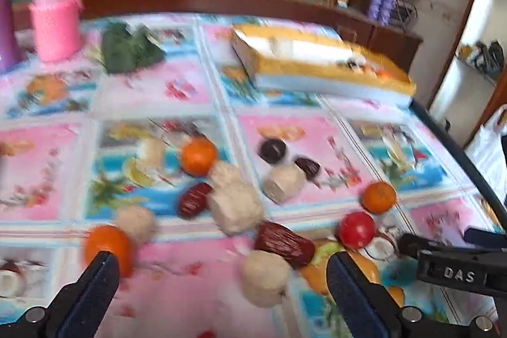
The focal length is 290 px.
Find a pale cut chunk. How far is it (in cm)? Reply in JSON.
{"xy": [264, 278], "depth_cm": 16.0}
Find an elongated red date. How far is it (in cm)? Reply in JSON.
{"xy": [283, 244], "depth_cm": 17.9}
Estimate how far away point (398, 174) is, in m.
0.28
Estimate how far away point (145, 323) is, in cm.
15.2
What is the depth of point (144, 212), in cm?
18.8
